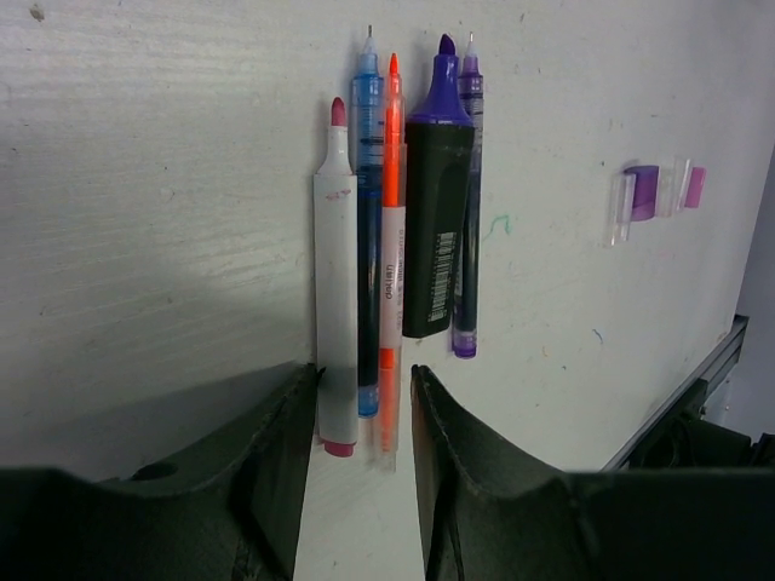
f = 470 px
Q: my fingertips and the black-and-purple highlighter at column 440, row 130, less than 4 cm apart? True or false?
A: False.
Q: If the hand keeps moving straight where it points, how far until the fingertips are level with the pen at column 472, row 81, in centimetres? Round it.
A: The gripper's remaining advance to be level with the pen at column 472, row 81 is 8 cm.
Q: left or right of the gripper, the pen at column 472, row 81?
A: Aligning the TCP with the pen at column 472, row 81 requires a shift to the right.
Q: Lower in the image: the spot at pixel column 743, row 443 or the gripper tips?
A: In the image, the spot at pixel column 743, row 443 appears lower than the gripper tips.
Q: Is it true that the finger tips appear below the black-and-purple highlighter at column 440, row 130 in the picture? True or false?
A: True.
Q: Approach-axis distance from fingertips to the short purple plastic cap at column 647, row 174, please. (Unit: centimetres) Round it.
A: Counting only the direction the gripper points, the short purple plastic cap at column 647, row 174 is ahead of the jaw tips by 16 cm.
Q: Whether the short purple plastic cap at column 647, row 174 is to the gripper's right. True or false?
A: True.
